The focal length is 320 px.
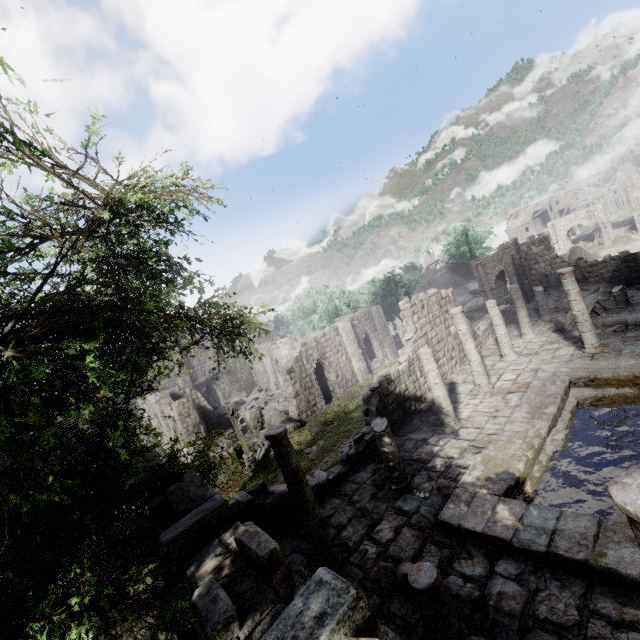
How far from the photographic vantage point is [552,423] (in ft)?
34.6

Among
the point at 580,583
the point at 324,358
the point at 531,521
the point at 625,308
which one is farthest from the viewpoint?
the point at 324,358

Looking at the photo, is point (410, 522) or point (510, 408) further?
point (510, 408)

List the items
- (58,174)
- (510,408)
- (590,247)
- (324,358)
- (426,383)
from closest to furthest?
1. (58,174)
2. (510,408)
3. (426,383)
4. (324,358)
5. (590,247)

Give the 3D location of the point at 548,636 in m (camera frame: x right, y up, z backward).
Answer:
(3.83, -5.30, -5.36)

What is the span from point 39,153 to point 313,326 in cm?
4867

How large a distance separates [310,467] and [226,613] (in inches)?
658

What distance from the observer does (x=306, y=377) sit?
26234 mm

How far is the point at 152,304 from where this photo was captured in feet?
12.9

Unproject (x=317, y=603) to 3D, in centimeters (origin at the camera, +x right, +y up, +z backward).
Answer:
(-2, -188, -213)

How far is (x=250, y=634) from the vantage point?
7.83 feet

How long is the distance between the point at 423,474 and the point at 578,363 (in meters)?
8.17

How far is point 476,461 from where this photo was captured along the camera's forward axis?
32.0ft

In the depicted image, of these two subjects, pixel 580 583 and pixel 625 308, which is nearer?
pixel 580 583

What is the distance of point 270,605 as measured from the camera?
8.42 ft

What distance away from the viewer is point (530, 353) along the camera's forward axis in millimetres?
16859

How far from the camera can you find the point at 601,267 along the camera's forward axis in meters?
22.8

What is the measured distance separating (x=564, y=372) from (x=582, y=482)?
5.86 m

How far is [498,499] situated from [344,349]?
70.8 feet

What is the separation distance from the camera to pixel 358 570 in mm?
8094

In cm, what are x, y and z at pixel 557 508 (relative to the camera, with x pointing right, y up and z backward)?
(535, -425, -721)

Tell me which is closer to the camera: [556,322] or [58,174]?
[58,174]

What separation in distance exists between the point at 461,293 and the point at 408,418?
62601 millimetres
